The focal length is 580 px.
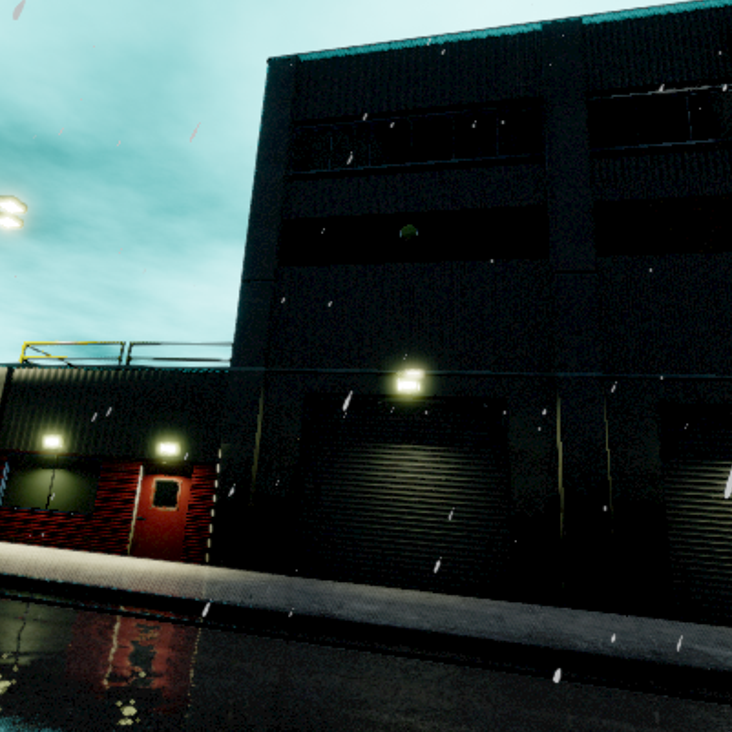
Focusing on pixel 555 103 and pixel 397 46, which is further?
pixel 397 46

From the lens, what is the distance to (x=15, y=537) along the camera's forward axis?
49.3 ft

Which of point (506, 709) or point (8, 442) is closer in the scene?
point (506, 709)

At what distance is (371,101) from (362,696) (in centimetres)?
1563

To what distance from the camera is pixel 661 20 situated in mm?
16096

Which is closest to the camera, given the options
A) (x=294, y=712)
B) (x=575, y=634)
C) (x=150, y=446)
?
(x=294, y=712)

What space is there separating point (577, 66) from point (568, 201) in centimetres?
403

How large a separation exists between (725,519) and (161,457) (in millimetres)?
12947

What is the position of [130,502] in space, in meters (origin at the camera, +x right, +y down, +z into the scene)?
(-6.20, 3.56, 14.81)

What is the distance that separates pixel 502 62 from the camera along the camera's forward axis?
54.2 ft

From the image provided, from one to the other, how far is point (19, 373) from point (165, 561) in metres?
7.31

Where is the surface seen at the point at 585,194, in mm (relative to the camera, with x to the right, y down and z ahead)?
(5290, -4258, 14914)

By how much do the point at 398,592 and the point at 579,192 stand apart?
10.4 metres

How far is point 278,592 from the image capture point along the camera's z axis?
34.3ft

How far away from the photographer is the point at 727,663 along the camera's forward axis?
8.03 meters

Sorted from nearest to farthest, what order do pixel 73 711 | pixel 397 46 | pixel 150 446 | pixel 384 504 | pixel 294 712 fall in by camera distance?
pixel 73 711 < pixel 294 712 < pixel 384 504 < pixel 150 446 < pixel 397 46

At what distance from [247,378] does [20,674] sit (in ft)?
33.6

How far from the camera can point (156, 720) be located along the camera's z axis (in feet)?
14.4

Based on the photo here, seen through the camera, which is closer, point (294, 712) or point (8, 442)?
point (294, 712)

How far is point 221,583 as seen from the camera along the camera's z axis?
10.9 m

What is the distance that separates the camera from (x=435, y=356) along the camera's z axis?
1462 centimetres

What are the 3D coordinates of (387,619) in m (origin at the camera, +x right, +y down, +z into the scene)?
(0.26, 3.64, 8.65)

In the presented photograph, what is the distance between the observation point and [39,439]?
1571 cm
